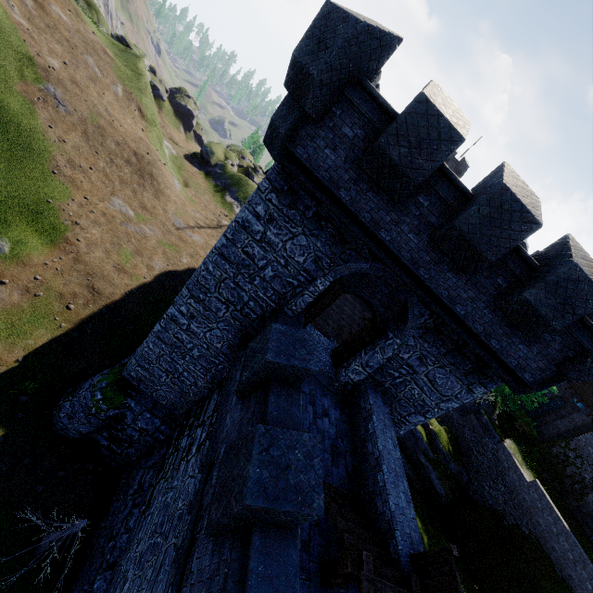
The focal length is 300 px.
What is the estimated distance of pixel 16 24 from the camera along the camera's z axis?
23.1m

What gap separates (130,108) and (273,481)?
124 feet

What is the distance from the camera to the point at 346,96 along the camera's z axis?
21.8 ft

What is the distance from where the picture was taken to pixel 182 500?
8922mm

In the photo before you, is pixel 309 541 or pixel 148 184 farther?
pixel 148 184

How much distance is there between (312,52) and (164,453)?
49.2 ft

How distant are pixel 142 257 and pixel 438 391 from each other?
69.0 feet

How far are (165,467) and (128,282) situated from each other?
1254 centimetres

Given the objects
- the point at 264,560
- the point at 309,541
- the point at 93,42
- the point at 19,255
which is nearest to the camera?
the point at 264,560

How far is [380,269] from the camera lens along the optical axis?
28.3 feet

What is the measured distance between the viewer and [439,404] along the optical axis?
10.3m

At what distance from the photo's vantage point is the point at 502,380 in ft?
30.8

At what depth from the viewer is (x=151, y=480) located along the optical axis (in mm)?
12242

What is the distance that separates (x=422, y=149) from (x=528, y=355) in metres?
6.44

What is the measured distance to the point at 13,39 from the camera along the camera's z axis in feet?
73.1

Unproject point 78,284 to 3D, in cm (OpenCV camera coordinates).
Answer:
(-1287, -68, 1748)

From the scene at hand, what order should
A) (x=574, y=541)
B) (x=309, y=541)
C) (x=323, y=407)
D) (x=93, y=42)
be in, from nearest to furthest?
(x=309, y=541), (x=323, y=407), (x=574, y=541), (x=93, y=42)

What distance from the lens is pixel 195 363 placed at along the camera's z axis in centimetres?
1219

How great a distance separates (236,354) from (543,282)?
9127 mm

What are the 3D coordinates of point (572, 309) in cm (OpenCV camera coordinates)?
(657, 30, 706)

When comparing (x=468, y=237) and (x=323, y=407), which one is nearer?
(x=468, y=237)

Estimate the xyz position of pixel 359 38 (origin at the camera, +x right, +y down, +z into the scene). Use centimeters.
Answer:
(127, -517, 594)

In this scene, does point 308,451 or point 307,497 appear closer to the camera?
point 307,497
